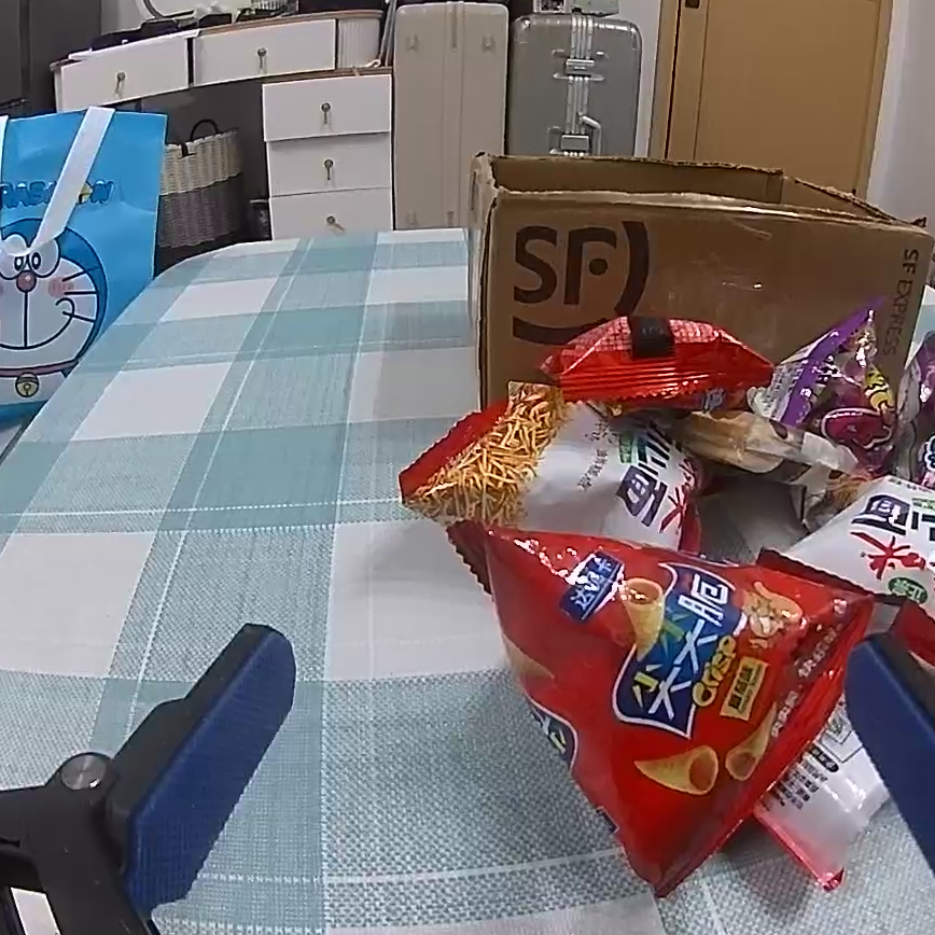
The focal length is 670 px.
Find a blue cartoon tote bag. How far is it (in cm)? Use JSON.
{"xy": [40, 211], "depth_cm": 54.3}
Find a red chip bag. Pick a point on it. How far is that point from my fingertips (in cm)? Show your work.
Where the fingertips would meet: at (567, 624), depth: about 13.1 cm
Red chip bag: at (632, 361), depth: about 29.9 cm
Forward = object depth - fingertip depth = 29.9 - 13.1 = 16.8 cm
Right of the fingertips: about 2.9 cm
Down from the fingertips: about -7.6 cm
Total distance = sqrt(forward^2 + right^2 + down^2) = sqrt(16.8^2 + 2.9^2 + (-7.6)^2) = 18.7 cm
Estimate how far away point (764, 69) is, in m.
3.04
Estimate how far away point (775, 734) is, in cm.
19.7
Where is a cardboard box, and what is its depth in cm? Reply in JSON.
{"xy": [573, 245], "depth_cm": 35.9}
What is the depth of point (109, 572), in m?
0.29
